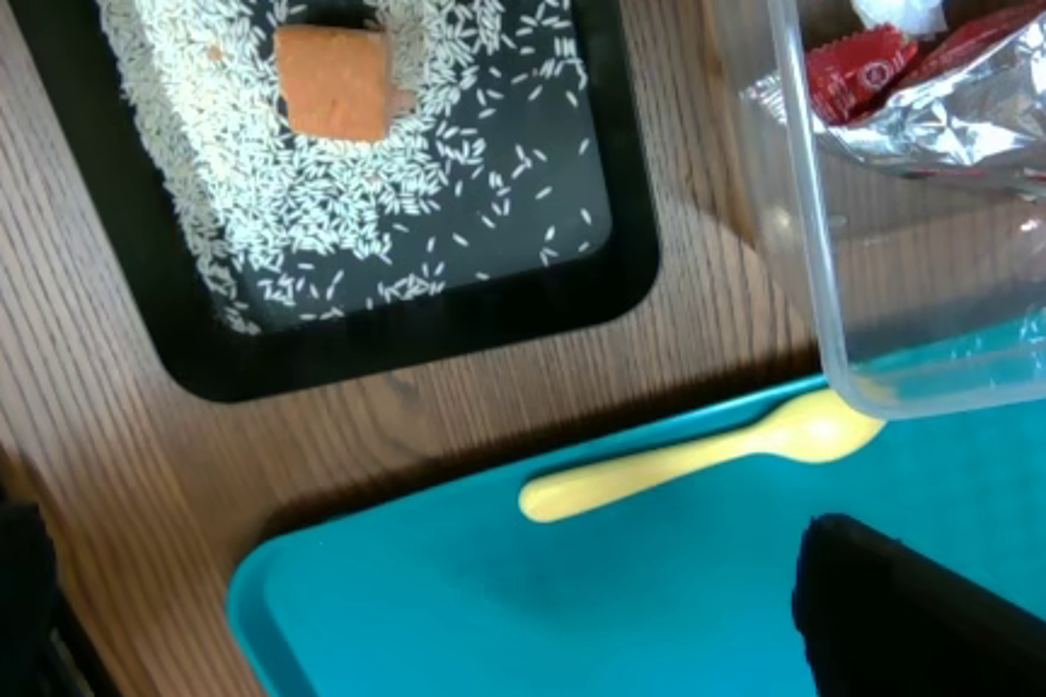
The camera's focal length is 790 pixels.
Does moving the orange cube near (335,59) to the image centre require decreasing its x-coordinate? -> no
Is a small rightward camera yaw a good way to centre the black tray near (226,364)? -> no
